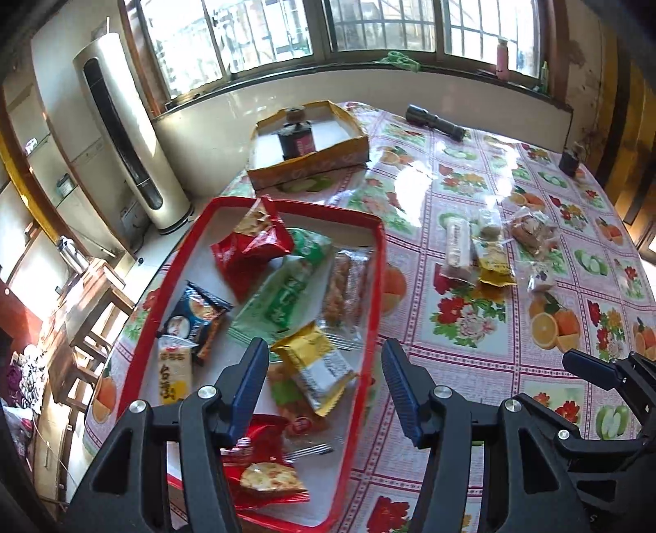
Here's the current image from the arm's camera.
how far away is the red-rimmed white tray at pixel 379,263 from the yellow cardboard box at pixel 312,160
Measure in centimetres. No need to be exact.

The distance is about 19 cm.

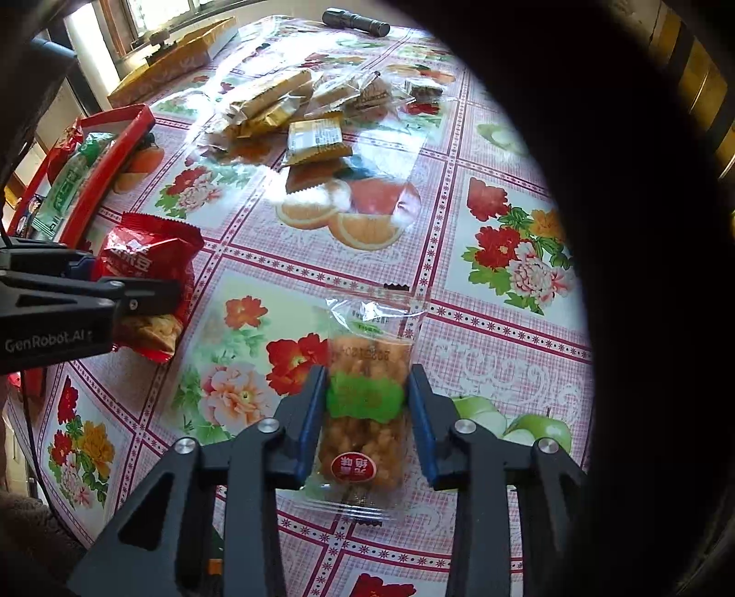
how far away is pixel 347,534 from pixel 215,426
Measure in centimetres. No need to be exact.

The distance is about 8 cm.

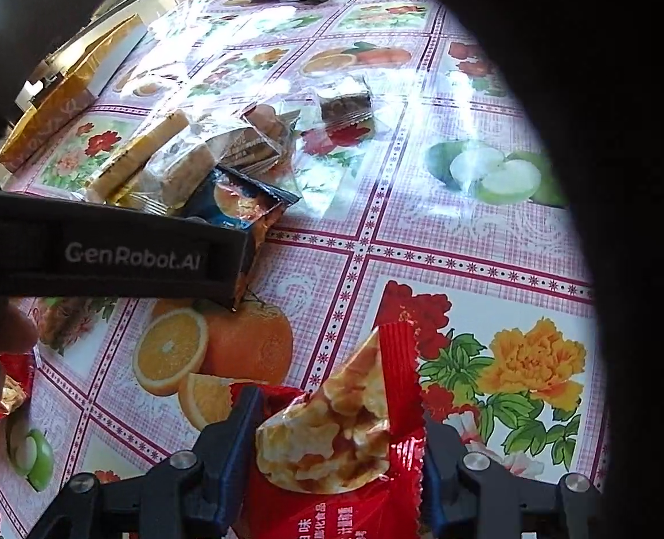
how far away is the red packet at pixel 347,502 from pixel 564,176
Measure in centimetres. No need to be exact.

The distance is about 18 cm.

